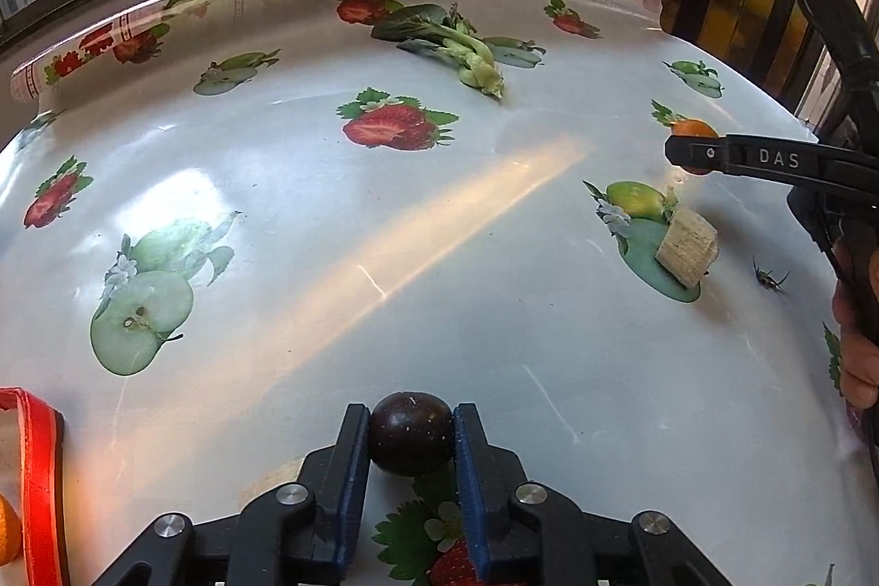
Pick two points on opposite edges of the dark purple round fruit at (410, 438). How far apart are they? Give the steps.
Physical size ≈ 2.6 cm
Edge pixels: (410, 391), (410, 477)
Size in the image = 477 - 391 = 86 px
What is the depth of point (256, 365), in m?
0.151
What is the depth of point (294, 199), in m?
0.204
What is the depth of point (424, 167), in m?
0.220
